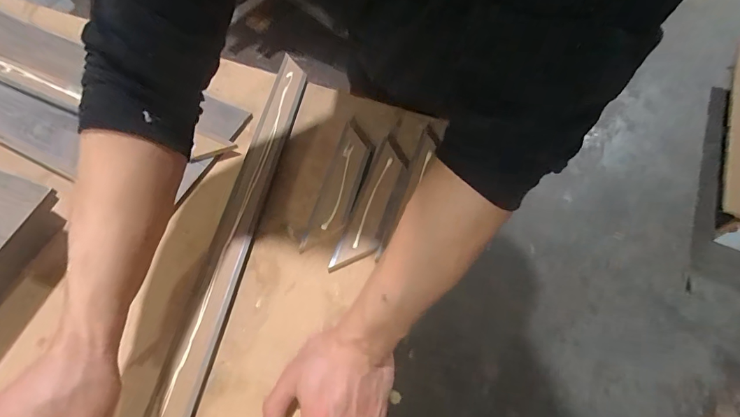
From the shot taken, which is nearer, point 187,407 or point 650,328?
point 187,407

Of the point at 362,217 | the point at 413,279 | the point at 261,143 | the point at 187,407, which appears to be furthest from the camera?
the point at 261,143

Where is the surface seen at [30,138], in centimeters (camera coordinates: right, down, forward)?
(-45.8, -9.4, 52.7)

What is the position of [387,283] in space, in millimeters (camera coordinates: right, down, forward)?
(14, 62, 324)

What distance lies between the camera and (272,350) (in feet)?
1.328

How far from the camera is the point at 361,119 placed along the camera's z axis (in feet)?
1.787

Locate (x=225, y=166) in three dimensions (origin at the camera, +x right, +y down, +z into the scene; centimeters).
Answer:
(-18.9, -5.4, 51.2)

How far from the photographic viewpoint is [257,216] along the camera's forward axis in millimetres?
469

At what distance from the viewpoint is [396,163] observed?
0.492 meters

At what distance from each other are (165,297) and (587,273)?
1.350 meters

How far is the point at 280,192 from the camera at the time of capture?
0.485 metres

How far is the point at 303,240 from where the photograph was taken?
1.491 ft

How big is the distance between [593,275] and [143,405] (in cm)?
137.9

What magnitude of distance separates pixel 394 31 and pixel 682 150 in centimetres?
141.2

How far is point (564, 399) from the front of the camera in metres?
1.166

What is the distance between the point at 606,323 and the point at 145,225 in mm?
1349

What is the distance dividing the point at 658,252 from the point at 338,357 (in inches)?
53.61

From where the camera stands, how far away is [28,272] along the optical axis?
46.7cm

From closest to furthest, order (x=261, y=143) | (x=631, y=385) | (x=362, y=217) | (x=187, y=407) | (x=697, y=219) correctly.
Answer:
(x=187, y=407) < (x=362, y=217) < (x=261, y=143) < (x=631, y=385) < (x=697, y=219)

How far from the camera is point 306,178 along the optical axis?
493mm

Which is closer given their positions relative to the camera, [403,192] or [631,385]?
[403,192]

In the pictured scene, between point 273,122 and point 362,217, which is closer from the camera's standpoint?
point 362,217

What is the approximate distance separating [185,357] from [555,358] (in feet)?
3.960
